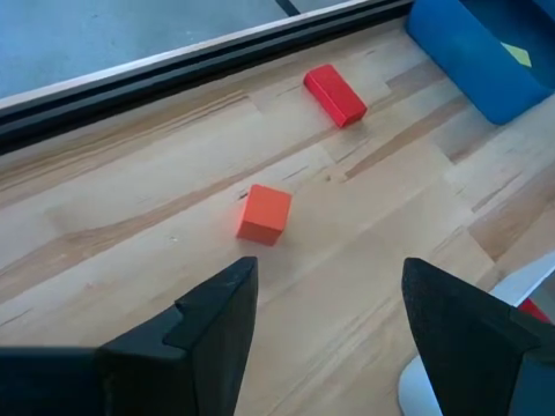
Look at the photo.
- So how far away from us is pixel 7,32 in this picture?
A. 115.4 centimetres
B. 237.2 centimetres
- A. 115.4 centimetres
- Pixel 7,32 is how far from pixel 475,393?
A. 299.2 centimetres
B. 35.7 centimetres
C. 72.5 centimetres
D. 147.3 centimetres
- D. 147.3 centimetres
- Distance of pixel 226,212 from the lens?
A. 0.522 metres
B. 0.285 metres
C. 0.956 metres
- B. 0.285 metres
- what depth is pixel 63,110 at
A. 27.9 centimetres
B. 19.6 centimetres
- A. 27.9 centimetres
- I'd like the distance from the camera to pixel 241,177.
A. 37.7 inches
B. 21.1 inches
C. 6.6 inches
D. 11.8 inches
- D. 11.8 inches
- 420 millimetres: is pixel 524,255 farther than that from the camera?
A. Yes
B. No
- B. No
